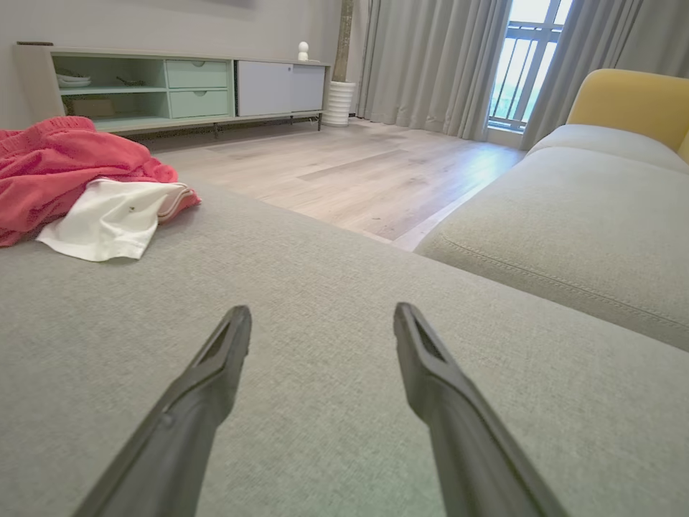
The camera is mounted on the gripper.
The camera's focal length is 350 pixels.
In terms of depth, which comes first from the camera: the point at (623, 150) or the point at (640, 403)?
the point at (640, 403)
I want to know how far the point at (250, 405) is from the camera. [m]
0.17 m
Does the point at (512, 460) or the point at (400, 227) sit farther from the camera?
the point at (400, 227)
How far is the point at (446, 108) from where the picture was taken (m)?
3.53 m
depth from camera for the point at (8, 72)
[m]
1.55 m
